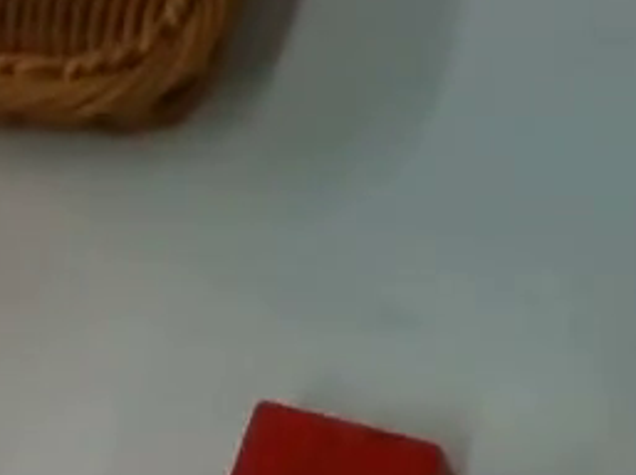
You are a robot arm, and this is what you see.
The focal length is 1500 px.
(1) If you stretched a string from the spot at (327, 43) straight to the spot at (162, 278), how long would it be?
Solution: 8.9cm.
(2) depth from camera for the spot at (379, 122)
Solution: 45.3cm.
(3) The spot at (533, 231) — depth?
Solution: 42.7cm.
